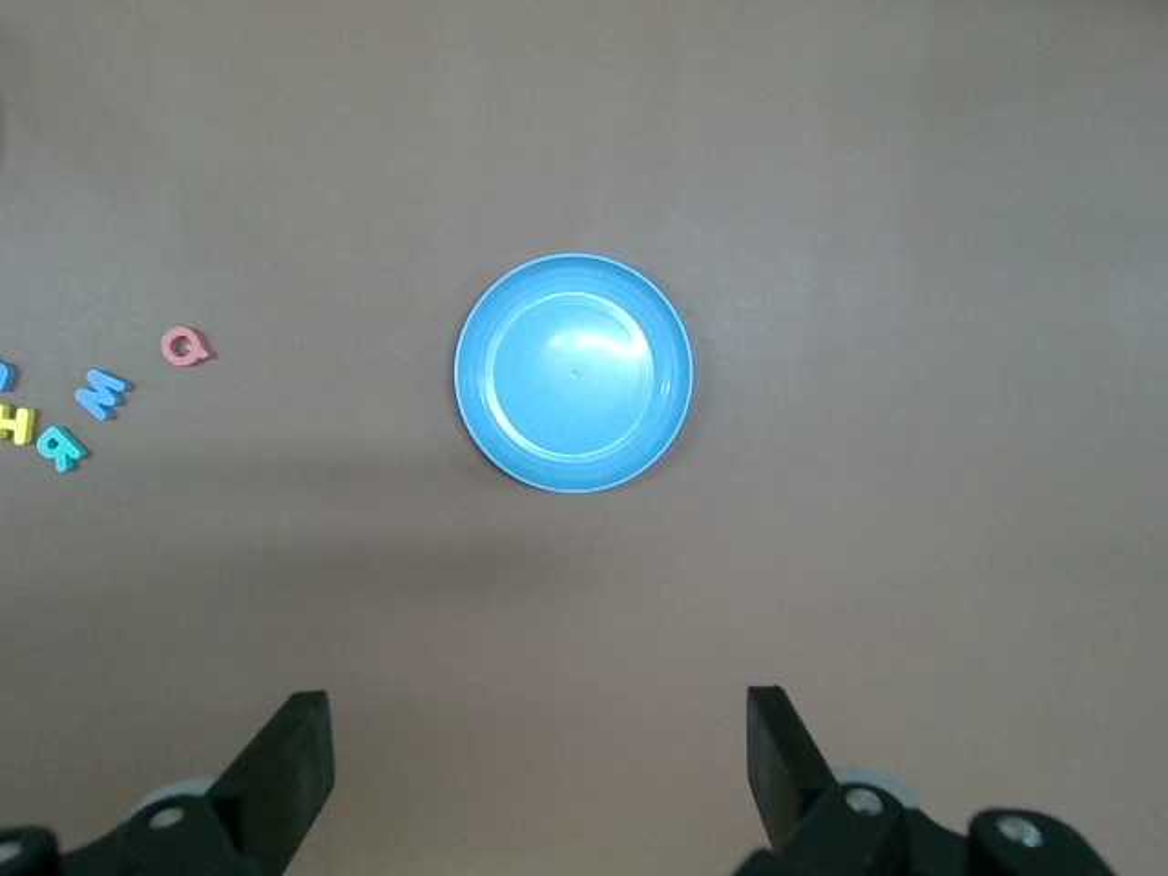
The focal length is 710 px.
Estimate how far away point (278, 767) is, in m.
0.123
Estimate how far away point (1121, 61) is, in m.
0.595
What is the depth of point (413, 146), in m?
0.589
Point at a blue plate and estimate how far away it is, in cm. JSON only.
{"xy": [573, 360], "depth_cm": 60.5}
